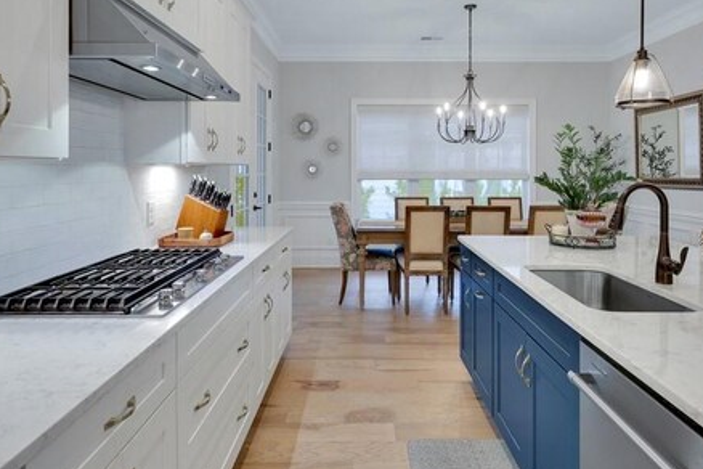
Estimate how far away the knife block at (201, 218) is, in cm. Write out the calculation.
Endpoints: (178, 214), (226, 231)
True size ~ 29.2 cm
Apparent size = sqrt((226 - 178)**2 + (231 - 214)**2) = 51 px
Focal length ~ 460 px
Depth = focal length * true size / apparent size = 460 * 29.2 / 51 = 263.4 cm
